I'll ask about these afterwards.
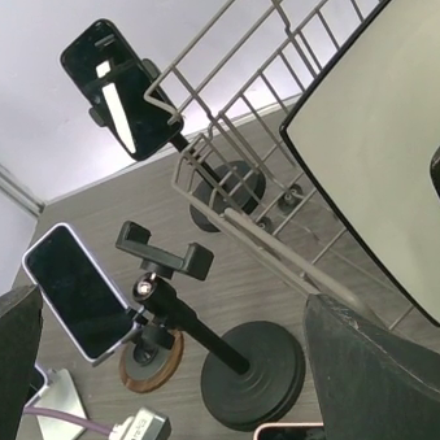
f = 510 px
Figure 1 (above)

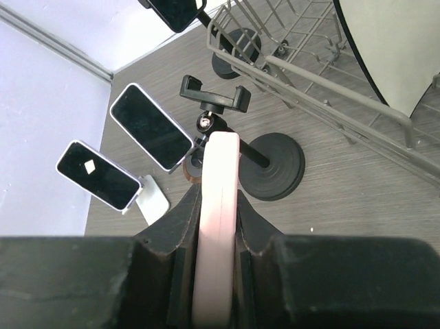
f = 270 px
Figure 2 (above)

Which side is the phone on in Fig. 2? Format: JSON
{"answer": "left"}
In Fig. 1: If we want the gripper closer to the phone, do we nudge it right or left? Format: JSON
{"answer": "left"}
